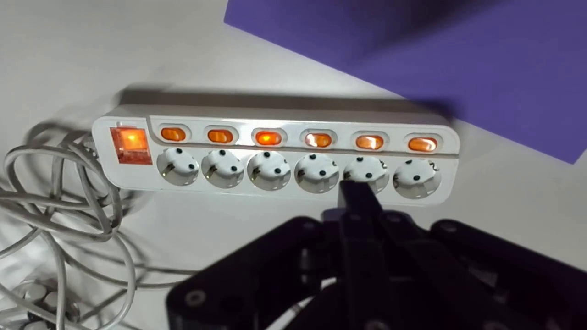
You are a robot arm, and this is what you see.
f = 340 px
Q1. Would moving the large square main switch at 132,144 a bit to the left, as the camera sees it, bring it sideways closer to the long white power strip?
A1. no

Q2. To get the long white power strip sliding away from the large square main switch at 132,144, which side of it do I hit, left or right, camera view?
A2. left

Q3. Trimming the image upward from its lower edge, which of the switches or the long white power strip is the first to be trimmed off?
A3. the long white power strip

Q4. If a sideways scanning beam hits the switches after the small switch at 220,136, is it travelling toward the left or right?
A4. right

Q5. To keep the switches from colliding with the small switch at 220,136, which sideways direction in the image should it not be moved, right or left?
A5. left

